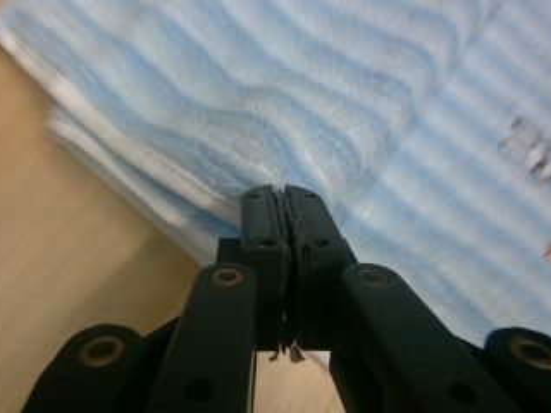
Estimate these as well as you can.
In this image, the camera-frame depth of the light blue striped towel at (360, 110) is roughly 15.4cm.
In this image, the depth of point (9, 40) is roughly 13.5cm.
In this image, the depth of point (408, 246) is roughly 15.2cm.
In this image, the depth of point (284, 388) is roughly 12.9cm.
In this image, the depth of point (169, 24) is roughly 14.9cm.
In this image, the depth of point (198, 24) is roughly 15.2cm.
